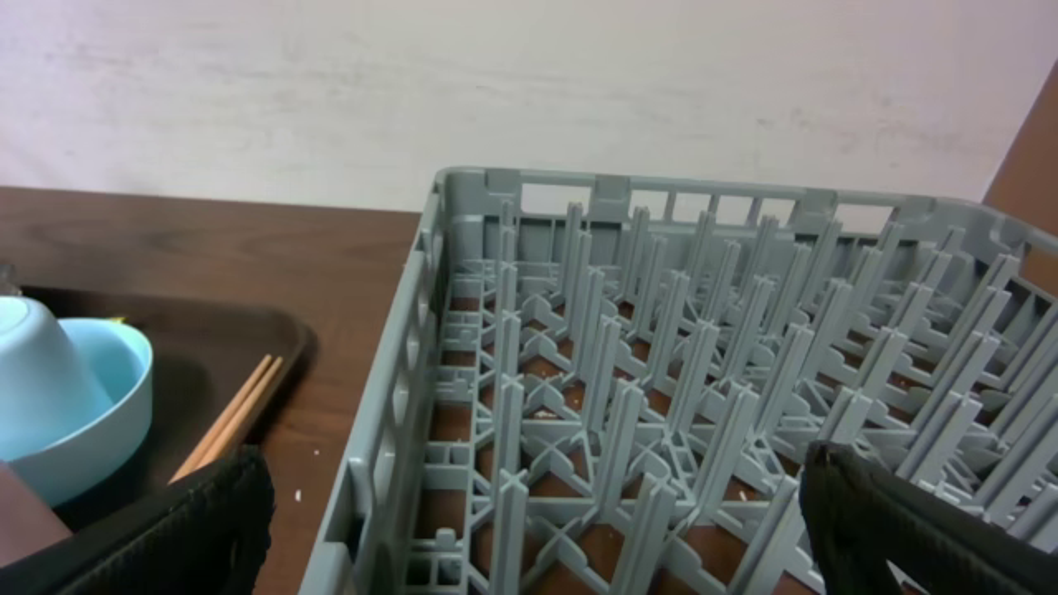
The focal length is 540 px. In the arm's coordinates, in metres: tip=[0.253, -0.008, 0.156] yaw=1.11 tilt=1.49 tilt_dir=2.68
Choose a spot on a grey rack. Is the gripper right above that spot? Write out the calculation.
Grey rack: pixel (667, 339)
Where the gripper would land: below the picture
Error right in the picture ≈ 0.098 m
Error up in the picture ≈ 0.228 m
Picture right, in the arm's axes = (cos(yaw), sin(yaw)) = (cos(1.11), sin(1.11)) = (0.445, 0.896)
Picture up, in the arm's axes = (-sin(yaw), cos(yaw)) = (-0.896, 0.445)
Move = error right × picture right + error up × picture up = 0.098 × (0.445, 0.896) + 0.228 × (-0.896, 0.445) = (-0.161, 0.189) m
Goal = tip + move = (0.253, -0.008) + (-0.161, 0.189) = (0.092, 0.181) m
Distance to move = √((-0.161)² + 0.189²) = 0.248 m
Lined up (within 0.02 m)? 0.248 ≥ 0.02, so no
